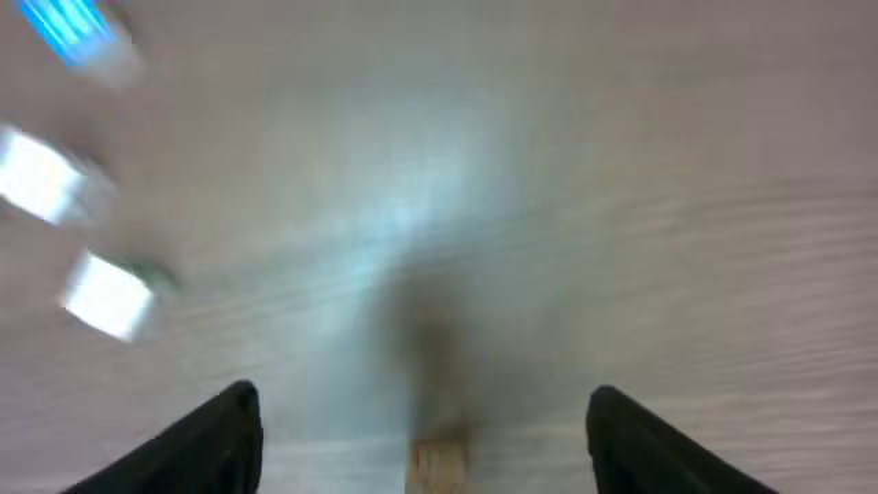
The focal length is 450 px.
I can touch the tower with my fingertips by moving 2 millimetres to the right, 132 millimetres down and 92 millimetres forward.
